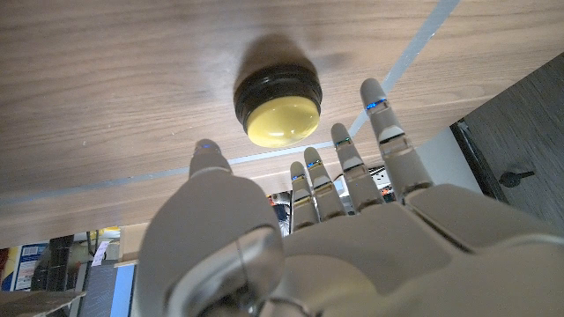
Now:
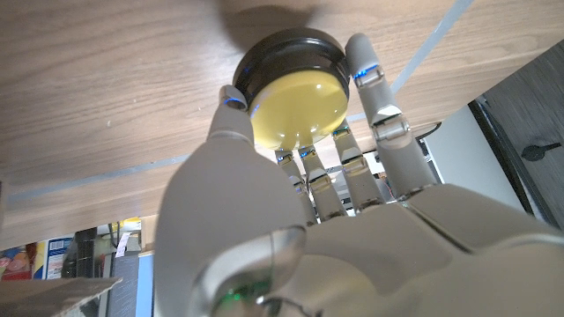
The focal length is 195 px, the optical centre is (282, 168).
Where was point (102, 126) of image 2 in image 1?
[78, 145]
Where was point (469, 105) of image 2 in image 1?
[451, 129]
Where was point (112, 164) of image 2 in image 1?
[88, 177]
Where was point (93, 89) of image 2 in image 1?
[69, 116]
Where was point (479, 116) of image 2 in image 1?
[461, 141]
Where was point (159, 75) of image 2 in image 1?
[131, 106]
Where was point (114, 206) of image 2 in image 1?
[92, 215]
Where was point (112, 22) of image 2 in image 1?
[85, 66]
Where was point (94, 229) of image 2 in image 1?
[71, 237]
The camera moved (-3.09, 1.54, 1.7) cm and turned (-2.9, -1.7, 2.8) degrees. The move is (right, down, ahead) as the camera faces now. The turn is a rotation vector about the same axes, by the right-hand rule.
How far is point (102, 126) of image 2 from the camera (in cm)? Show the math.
In image 1: (78, 145)
Lens distortion: small
Corrected for the turn = (78, 145) rotated by (2.9, 1.7, -2.8) degrees = (88, 145)
Parallax in y = 145 - 126 = 19 px
Pixels from centre = 145 - 168 = -23 px
Depth = (focal length * move down - pixels from centre * move ahead) / parallax = (195 * 1.54 - (-23) * 1.7) / 19 = (300.3 - (-39.1)) / 19 = 339.4 / 19 = 17.9 cm
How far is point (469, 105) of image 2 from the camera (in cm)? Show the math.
In image 1: (451, 129)
Lens distortion: small
Corrected for the turn = (451, 129) rotated by (2.9, 1.7, -2.8) degrees = (461, 109)
Parallax in x = 461 - 469 = -8 px, too small to triangulate
Estimated depth ~ 146.3 cm
